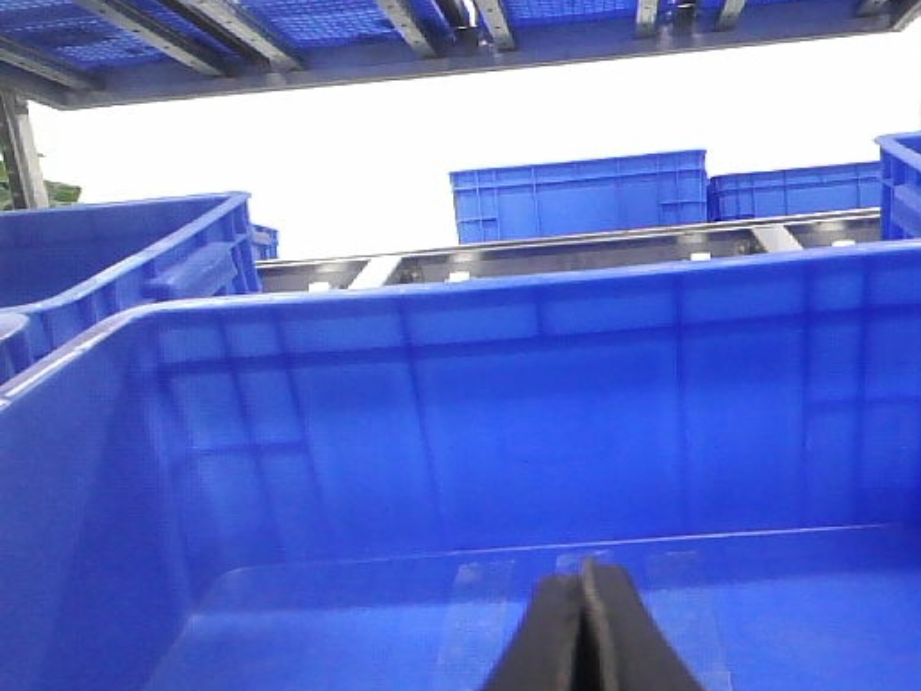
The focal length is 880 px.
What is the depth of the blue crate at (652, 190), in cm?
148.0
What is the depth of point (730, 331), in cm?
44.7
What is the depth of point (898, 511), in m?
0.49
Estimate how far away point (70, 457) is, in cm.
38.2
